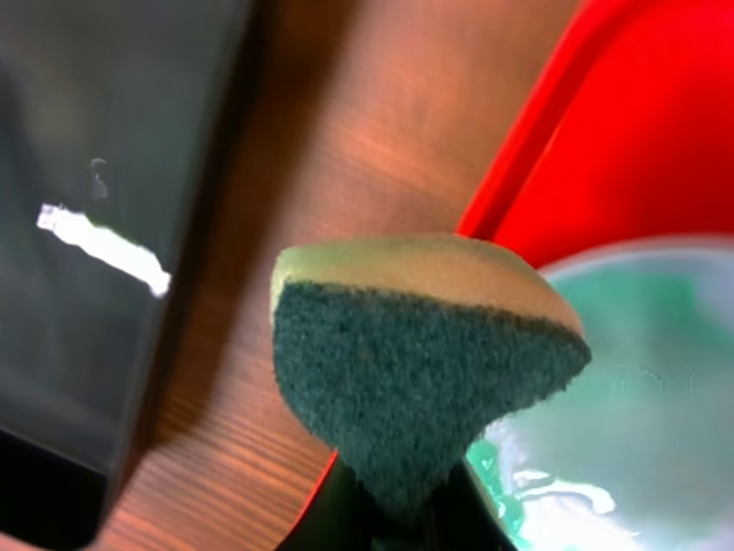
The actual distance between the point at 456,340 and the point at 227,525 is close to two hundred nineteen millimetres.
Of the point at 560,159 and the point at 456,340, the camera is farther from the point at 560,159.
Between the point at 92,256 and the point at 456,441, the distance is one hundred seventy-eight millimetres.
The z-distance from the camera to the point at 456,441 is sixty-nine millimetres.
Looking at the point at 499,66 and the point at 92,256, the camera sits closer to the point at 499,66.
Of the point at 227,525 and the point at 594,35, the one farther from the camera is the point at 227,525.
